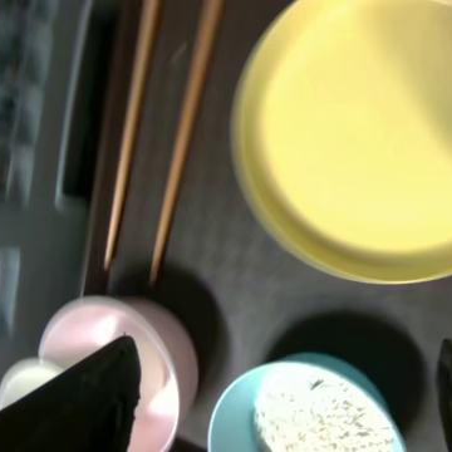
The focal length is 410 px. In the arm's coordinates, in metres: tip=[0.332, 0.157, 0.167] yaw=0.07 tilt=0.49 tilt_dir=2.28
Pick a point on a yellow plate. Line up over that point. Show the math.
Yellow plate: pixel (407, 114)
Where the gripper would land: (362, 274)
Gap right in the image: about 0.024 m
Gap up in the image: about 0.096 m
Image right, in the arm's axes = (cos(yaw), sin(yaw)) = (cos(0.07), sin(0.07)) = (0.998, 0.070)
Image up, in the arm's axes = (-sin(yaw), cos(yaw)) = (-0.070, 0.998)
Move = gap right * image right + gap up * image up = 0.024 * (0.998, 0.070) + 0.096 * (-0.070, 0.998) = (0.017, 0.097) m
Goal = tip + move = (0.332, 0.157) + (0.017, 0.097) = (0.349, 0.254) m
Distance to move = sqrt(0.017^2 + 0.097^2) = 0.098 m
Lined up before moving (within 0.02 m)? 0.098 >= 0.02, so no
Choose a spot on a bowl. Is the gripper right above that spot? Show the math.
Bowl: pixel (231, 431)
Where the gripper would land: (362, 274)
Gap right in the image: about -0.083 m
Gap up in the image: about -0.108 m
Image right, in the arm's axes = (cos(yaw), sin(yaw)) = (cos(0.07), sin(0.07)) = (0.998, 0.070)
Image up, in the arm's axes = (-sin(yaw), cos(yaw)) = (-0.070, 0.998)
Move = gap right * image right + gap up * image up = -0.083 * (0.998, 0.070) + (-0.108) * (-0.070, 0.998) = (-0.075, -0.114) m
Goal = tip + move = (0.332, 0.157) + (-0.075, -0.114) = (0.257, 0.043) m
Distance to move = sqrt((-0.075)^2 + (-0.114)^2) = 0.136 m
Lined up (within 0.02 m)? 0.136 >= 0.02, so no
